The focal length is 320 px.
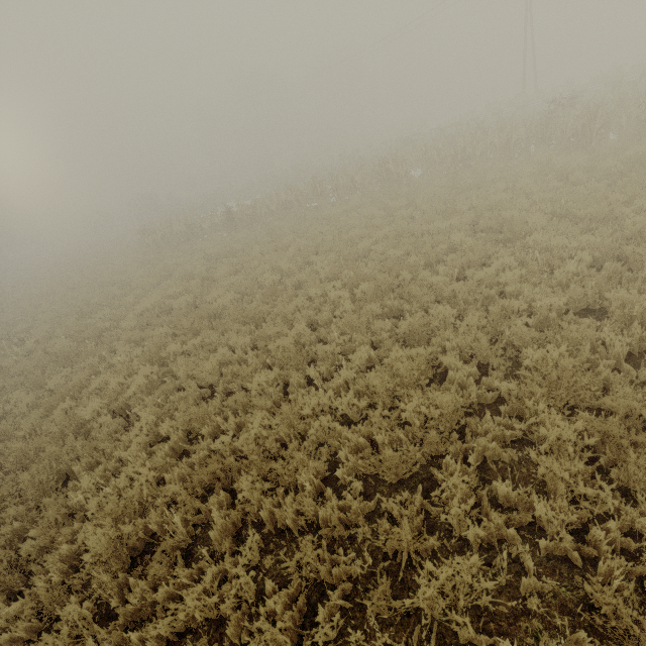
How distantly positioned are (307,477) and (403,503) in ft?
4.30

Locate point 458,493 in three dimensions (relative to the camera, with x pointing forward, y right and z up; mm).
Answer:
(3598, 1512, -1894)

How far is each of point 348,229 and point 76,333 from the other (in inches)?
443

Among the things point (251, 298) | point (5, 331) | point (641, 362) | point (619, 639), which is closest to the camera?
point (619, 639)

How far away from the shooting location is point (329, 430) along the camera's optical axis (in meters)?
5.29

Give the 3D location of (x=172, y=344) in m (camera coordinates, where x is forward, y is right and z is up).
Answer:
(8.70, -4.07, -0.58)

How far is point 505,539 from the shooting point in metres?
3.56

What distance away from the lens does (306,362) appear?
6984mm

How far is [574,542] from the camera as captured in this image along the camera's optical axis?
133 inches

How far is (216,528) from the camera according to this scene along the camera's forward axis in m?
4.25

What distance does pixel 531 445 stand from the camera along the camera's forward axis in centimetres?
435

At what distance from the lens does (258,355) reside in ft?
25.8

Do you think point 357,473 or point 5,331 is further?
point 5,331

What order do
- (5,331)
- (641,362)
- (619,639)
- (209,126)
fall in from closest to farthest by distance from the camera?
(619,639) < (641,362) < (5,331) < (209,126)

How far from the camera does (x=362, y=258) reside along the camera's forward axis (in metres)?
11.4

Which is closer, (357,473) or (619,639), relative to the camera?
(619,639)

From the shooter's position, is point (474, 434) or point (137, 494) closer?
point (474, 434)

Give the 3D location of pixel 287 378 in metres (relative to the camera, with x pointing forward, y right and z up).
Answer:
(6.73, -0.75, -1.15)

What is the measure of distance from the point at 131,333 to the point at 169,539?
7.74 meters

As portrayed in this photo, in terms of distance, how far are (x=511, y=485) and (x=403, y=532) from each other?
1.40 metres
